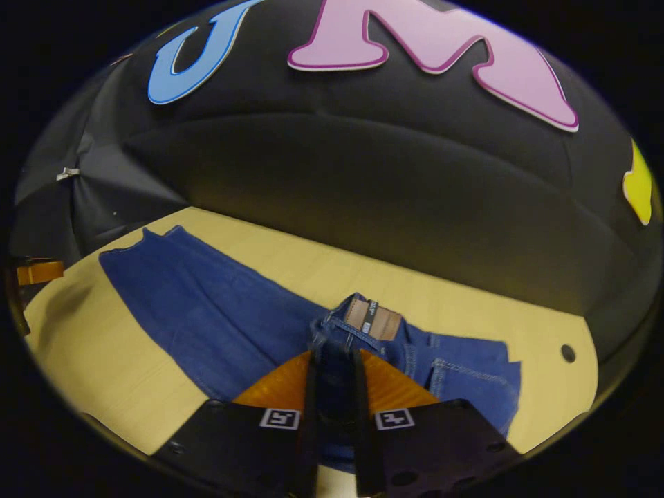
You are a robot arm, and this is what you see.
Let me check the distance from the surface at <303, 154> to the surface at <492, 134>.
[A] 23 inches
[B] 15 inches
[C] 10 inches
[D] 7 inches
C
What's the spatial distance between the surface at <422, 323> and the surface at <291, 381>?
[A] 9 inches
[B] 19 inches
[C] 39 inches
A
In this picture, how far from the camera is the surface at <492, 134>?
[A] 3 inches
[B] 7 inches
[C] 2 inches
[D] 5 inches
B
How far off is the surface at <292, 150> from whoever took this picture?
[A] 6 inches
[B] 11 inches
B
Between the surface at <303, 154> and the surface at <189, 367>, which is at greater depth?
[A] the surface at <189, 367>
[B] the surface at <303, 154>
B
